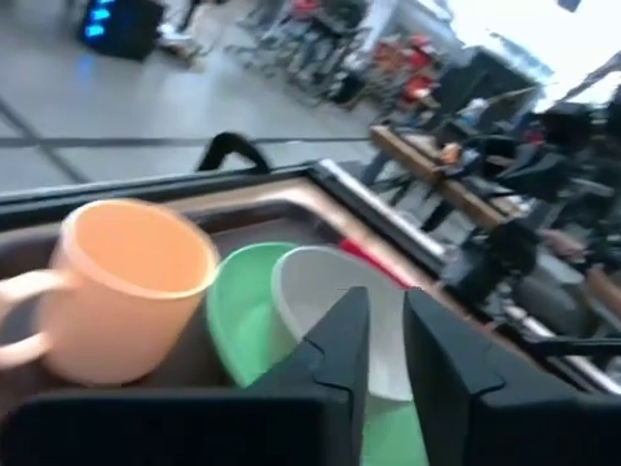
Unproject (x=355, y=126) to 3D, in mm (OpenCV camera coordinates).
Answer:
(523, -1225, 4803)

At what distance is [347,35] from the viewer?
4.64 meters

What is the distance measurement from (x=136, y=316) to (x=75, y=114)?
2.43 metres

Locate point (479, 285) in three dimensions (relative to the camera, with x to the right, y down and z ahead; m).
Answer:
(0.286, 0.089, 0.682)

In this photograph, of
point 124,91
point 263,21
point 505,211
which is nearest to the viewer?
point 505,211

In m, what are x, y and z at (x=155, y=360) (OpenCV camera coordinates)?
(-0.102, 0.085, 0.288)

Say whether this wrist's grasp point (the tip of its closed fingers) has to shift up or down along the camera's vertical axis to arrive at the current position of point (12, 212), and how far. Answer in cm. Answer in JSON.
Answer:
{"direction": "up", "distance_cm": 3.5}

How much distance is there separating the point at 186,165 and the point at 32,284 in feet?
7.61

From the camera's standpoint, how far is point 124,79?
2.98 m

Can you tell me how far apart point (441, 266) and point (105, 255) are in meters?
0.59

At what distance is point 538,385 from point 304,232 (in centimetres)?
56.1

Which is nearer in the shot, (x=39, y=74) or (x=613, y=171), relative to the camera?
(x=613, y=171)

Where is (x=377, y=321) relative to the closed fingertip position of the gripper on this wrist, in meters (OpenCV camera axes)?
(0.049, 0.072, 0.324)

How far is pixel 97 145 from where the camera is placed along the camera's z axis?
2.15 meters

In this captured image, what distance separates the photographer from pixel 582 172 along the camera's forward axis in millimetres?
478

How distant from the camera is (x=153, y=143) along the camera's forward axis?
8.015ft

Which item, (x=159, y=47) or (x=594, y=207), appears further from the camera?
(x=159, y=47)

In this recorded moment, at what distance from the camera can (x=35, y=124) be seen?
203.7cm

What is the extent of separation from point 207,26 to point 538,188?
16.492 ft

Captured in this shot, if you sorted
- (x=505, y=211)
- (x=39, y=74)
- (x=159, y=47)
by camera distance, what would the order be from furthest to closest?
(x=159, y=47), (x=39, y=74), (x=505, y=211)

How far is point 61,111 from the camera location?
2.24m

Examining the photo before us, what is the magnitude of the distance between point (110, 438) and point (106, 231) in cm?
27.7

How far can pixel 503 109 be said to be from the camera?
2.98 metres

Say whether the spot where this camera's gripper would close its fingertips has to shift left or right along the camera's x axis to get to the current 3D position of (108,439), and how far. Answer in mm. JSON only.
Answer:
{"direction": "left", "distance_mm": 39}

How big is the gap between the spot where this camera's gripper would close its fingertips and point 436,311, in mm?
22

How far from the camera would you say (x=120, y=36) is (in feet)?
10.76

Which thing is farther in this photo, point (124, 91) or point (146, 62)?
point (146, 62)
